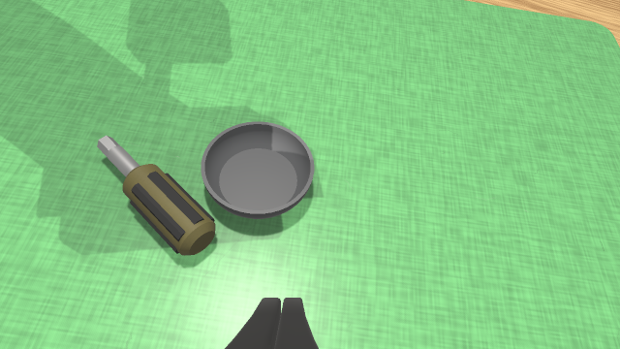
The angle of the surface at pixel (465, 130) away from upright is 90 degrees.
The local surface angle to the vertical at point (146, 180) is 82 degrees.
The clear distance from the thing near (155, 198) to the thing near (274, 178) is 0.7 cm.
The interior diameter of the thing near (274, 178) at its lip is 5.4 cm.
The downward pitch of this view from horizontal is 56 degrees.
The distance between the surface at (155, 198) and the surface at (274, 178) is 6.3 cm.
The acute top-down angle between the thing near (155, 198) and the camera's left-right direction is 43 degrees.
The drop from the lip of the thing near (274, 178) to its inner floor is 1.4 cm.
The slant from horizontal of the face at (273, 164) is 0 degrees.
